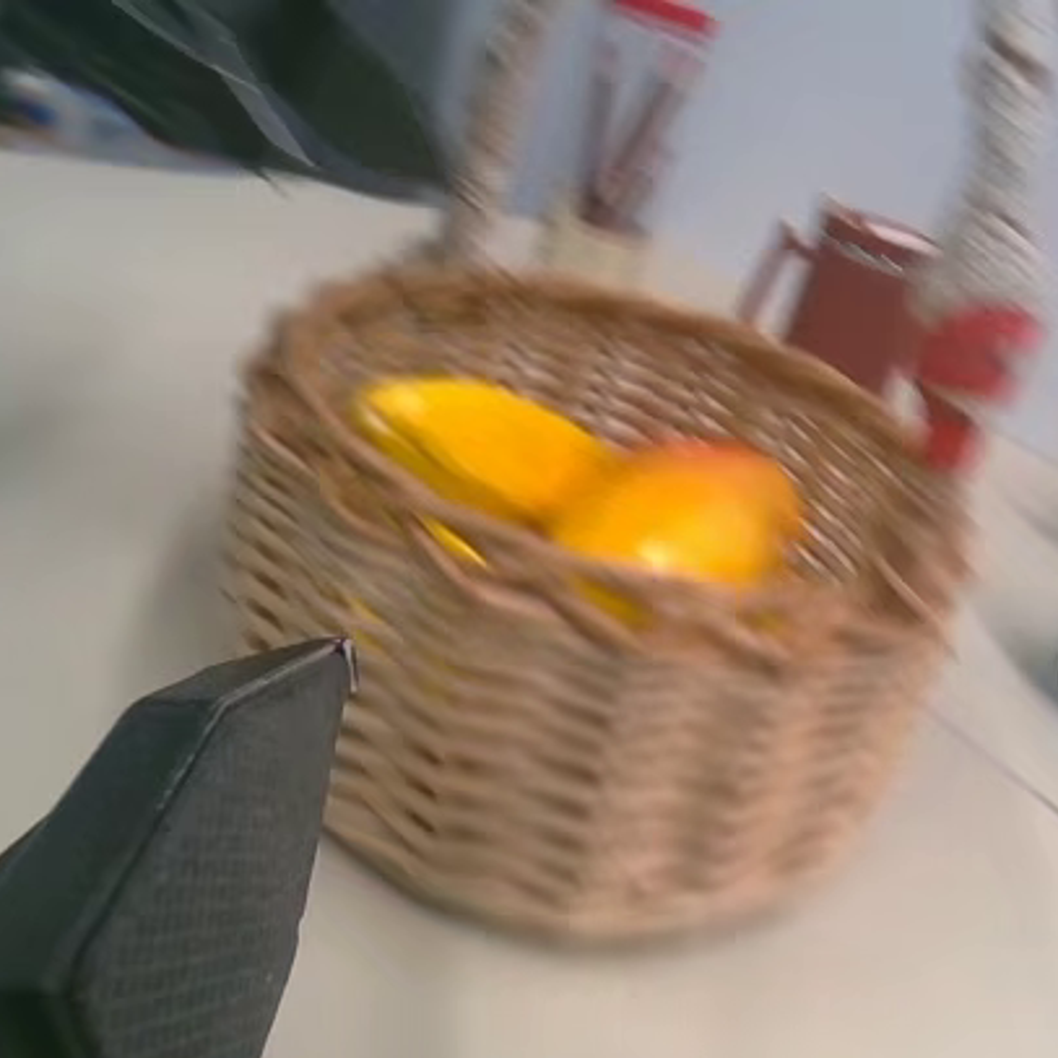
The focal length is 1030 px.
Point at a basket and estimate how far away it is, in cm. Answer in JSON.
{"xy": [591, 752], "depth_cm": 20.3}
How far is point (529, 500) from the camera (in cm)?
24.4
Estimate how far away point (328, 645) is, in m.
0.096
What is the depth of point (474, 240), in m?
0.302
